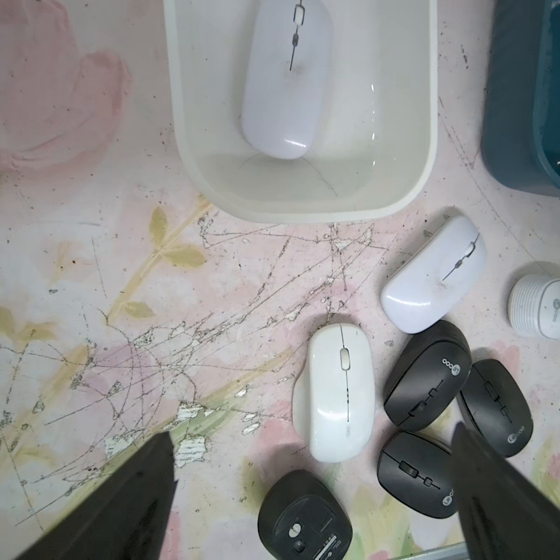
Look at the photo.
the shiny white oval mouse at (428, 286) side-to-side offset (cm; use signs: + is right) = 9.7
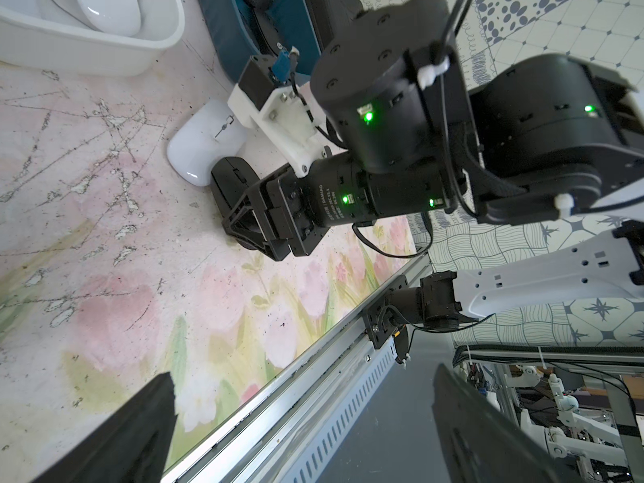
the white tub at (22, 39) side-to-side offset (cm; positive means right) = -18.4
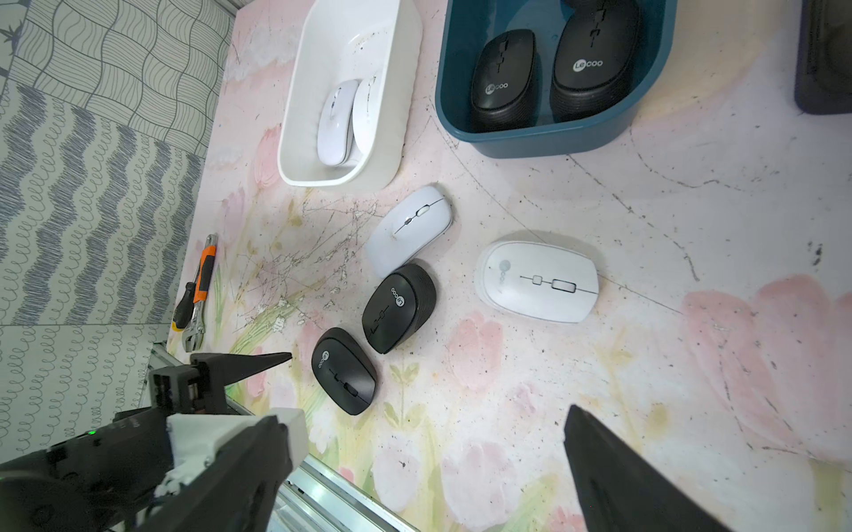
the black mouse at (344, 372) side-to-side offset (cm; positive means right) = -8.6
